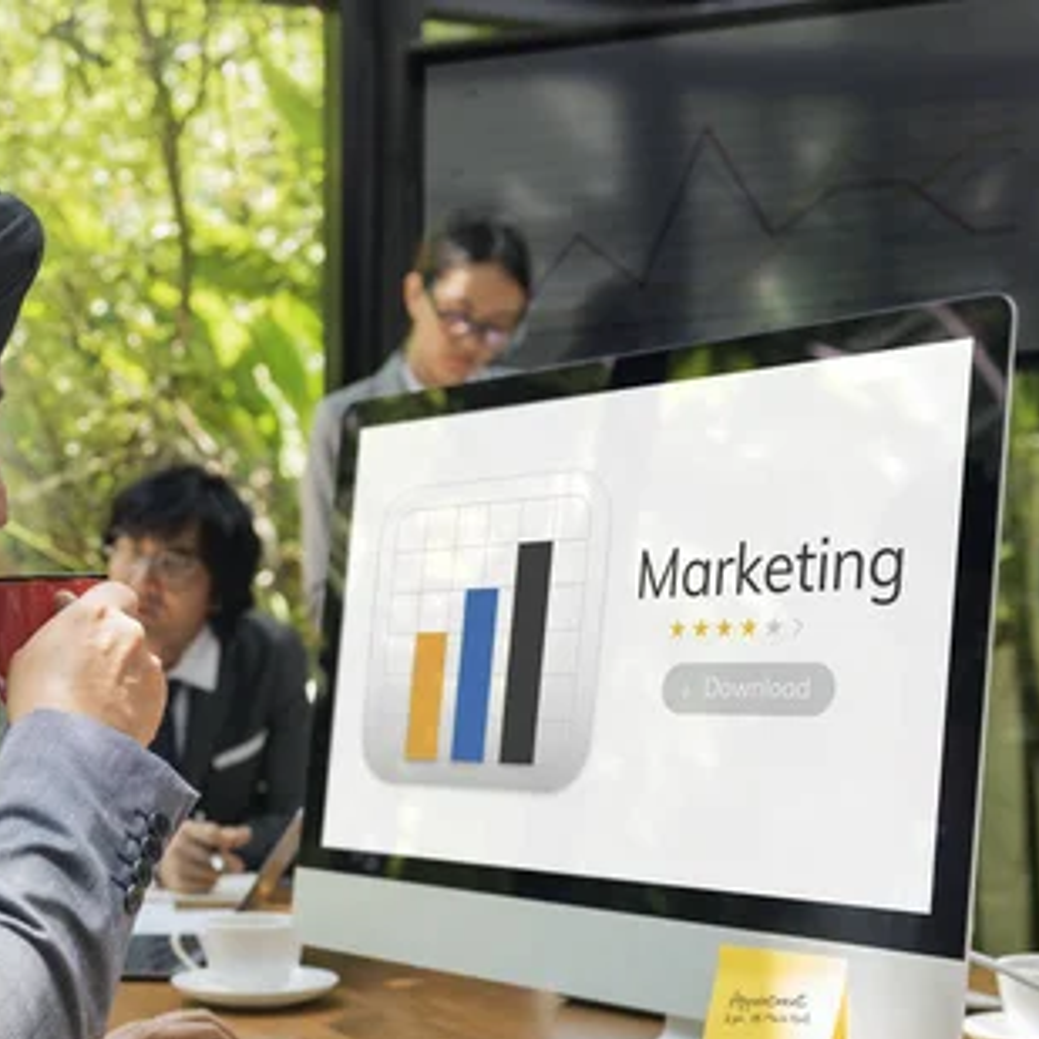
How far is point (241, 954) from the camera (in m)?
1.75
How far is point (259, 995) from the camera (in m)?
1.73
